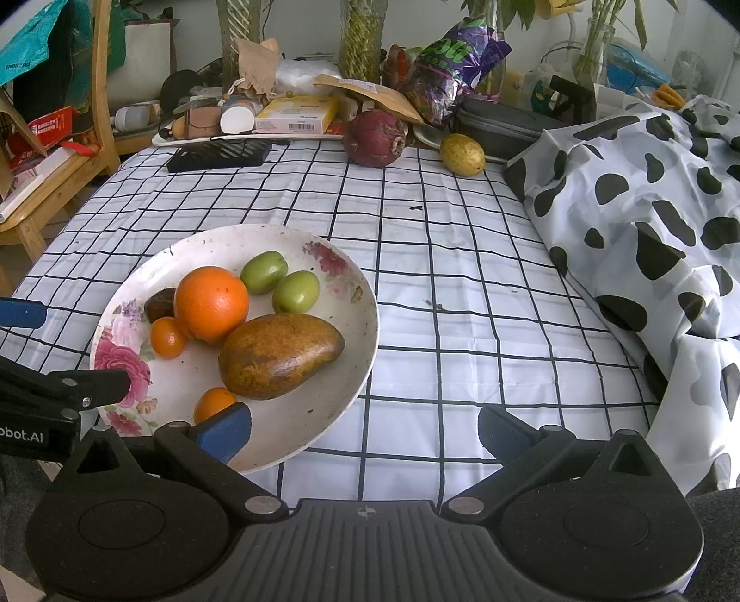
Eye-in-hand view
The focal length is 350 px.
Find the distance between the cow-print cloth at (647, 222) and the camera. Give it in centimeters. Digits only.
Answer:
26.2
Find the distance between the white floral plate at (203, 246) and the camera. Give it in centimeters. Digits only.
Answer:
26.3
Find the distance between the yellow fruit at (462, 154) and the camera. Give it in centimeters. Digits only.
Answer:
38.7
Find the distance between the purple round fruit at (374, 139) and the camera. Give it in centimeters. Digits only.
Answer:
36.9
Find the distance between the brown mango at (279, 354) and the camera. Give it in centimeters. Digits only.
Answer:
18.7
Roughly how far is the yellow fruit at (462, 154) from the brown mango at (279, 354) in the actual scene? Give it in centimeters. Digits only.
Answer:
34.6
